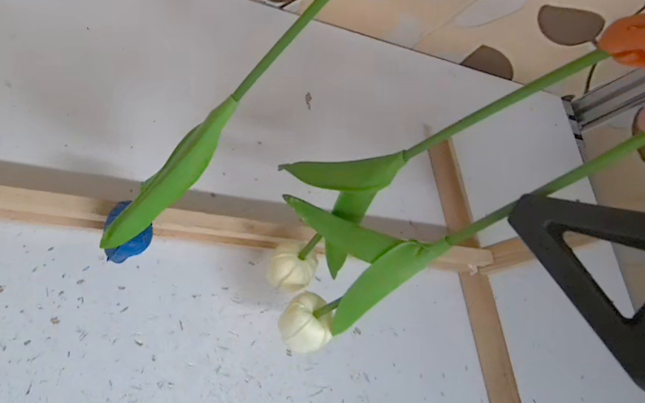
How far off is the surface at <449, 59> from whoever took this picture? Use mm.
The surface at <449, 59> lies at roughly 788 millimetres from the camera.

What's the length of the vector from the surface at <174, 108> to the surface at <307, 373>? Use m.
The surface at <174, 108> and the surface at <307, 373> are 0.243 metres apart.

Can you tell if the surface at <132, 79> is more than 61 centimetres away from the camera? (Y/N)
N

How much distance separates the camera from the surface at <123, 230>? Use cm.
The camera is separated from the surface at <123, 230> by 33.5 centimetres.

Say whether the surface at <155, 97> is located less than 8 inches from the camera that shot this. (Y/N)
N

